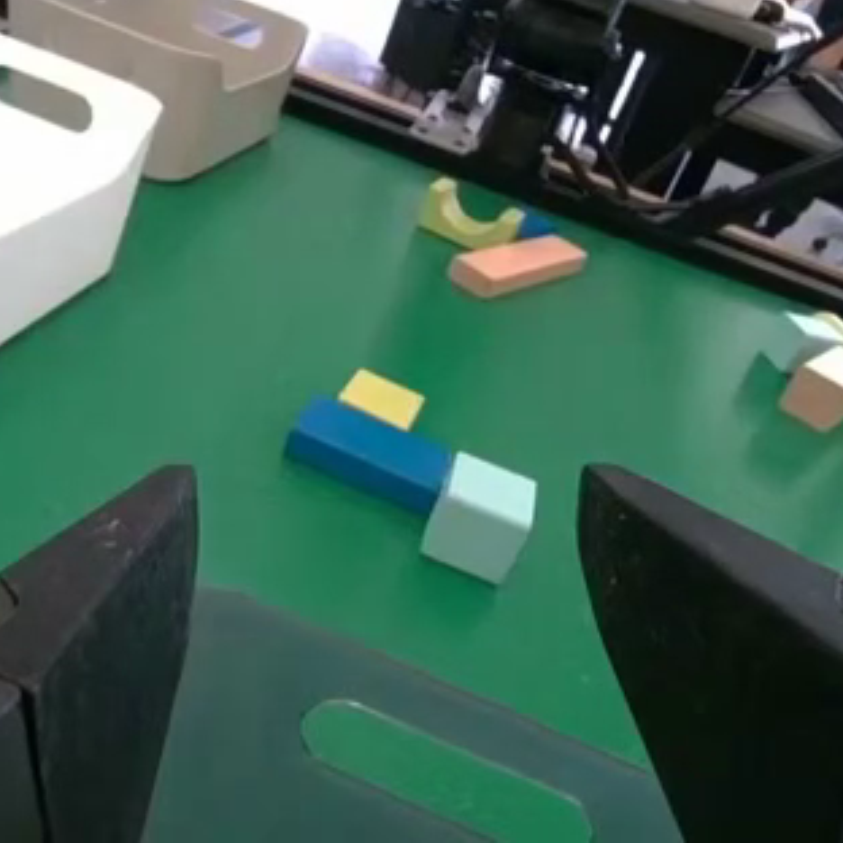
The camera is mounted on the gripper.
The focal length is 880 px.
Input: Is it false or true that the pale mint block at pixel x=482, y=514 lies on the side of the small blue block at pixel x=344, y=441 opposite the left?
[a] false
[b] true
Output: [b]
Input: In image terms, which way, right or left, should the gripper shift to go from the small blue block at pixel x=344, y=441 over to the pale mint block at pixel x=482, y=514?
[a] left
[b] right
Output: [b]
